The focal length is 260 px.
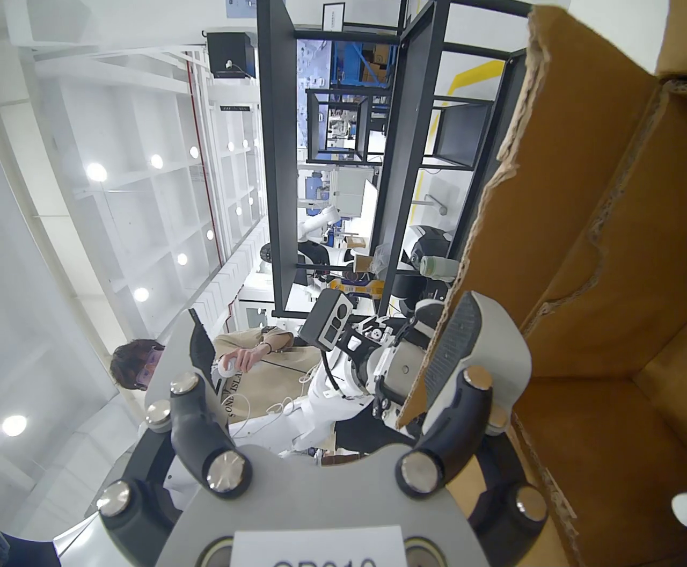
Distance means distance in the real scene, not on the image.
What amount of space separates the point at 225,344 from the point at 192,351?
0.93 m

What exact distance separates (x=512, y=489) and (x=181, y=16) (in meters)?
3.88

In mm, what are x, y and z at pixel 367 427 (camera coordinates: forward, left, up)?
(778, -93, -443)

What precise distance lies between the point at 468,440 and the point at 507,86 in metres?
1.01

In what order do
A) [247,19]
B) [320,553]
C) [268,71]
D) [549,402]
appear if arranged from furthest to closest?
[247,19] → [268,71] → [549,402] → [320,553]

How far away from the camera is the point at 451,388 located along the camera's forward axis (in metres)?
0.07

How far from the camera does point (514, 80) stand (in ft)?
2.25

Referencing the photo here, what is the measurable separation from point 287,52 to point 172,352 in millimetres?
746

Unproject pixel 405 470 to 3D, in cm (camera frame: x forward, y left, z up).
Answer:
(5.5, -1.5, -4.1)

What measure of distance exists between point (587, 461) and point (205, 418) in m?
0.25

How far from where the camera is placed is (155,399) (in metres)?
0.08

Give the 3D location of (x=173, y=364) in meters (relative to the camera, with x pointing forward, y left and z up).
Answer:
(0.088, 0.055, -0.029)

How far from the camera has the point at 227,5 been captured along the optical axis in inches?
89.58

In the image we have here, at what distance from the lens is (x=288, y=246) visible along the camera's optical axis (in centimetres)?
79.2

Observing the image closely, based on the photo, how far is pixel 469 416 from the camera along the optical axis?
64 millimetres

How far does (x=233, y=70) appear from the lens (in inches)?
103.87

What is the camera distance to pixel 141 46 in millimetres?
2503

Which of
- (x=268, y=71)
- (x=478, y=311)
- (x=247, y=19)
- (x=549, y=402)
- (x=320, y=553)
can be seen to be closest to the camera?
(x=320, y=553)

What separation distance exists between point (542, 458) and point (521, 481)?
159mm

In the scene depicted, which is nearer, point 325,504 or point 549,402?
point 325,504

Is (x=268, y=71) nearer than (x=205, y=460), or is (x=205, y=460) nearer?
(x=205, y=460)

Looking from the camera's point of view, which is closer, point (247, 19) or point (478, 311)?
point (478, 311)

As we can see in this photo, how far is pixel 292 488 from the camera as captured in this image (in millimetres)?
56
